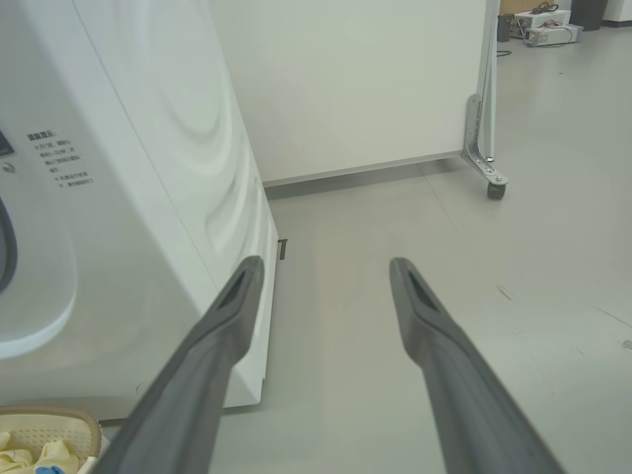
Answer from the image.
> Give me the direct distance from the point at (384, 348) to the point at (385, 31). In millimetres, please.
639 millimetres
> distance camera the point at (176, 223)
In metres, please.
0.300 metres
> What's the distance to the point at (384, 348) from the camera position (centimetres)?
51.7 centimetres
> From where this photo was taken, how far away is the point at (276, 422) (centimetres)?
45.3 centimetres
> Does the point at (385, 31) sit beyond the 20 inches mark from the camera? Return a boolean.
true
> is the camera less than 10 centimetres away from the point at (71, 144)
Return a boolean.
false
